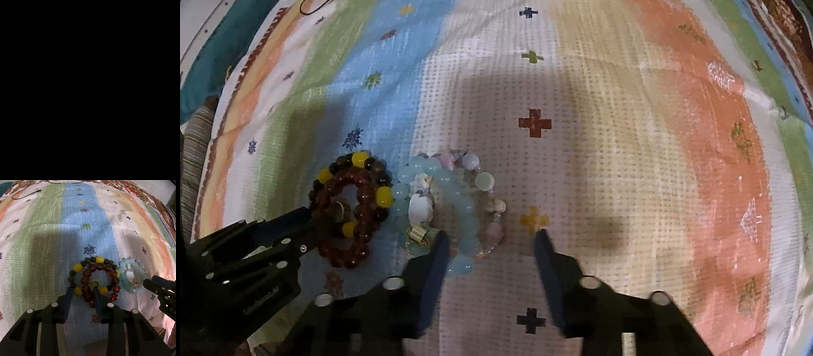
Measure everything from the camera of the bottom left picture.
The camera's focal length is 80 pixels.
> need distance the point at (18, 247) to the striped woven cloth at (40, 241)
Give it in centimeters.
4.7 centimeters
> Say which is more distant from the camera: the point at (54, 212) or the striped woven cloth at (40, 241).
The point at (54, 212)
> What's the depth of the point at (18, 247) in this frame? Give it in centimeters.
11.0 centimeters
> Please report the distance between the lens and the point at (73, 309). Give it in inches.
4.4 inches
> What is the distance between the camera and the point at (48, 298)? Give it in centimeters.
10.5 centimeters
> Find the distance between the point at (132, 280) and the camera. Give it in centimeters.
14.2 centimeters
